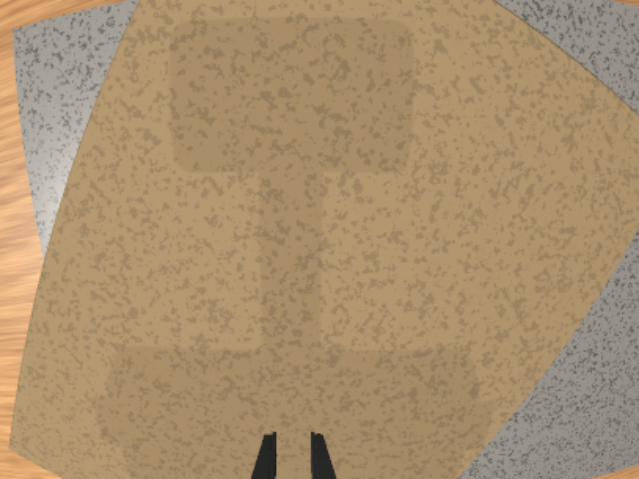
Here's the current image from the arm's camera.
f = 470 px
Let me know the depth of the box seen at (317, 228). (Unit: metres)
0.119 metres or so.
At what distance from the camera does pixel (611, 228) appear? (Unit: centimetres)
I'd estimate 12.2 centimetres.
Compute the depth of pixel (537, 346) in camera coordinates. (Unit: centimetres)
Depth: 13.3 centimetres.
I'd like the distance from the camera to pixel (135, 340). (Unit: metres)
Estimated at 0.128 metres.
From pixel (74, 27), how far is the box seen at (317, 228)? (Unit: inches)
Around 6.0 inches.
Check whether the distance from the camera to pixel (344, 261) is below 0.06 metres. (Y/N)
N
